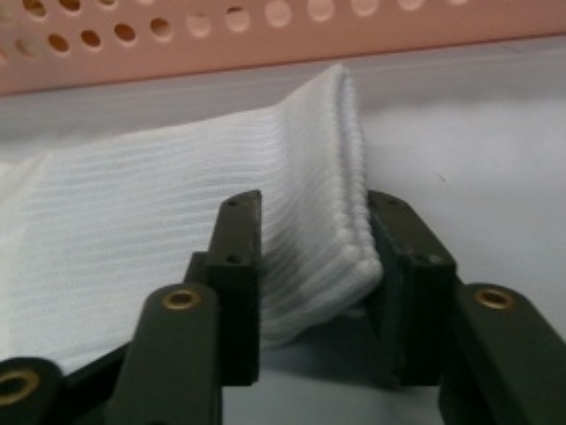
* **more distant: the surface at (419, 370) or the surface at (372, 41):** surface at (372, 41)
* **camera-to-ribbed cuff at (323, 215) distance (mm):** 88
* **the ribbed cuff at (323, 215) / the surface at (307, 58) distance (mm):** 99
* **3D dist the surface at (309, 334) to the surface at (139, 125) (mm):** 111
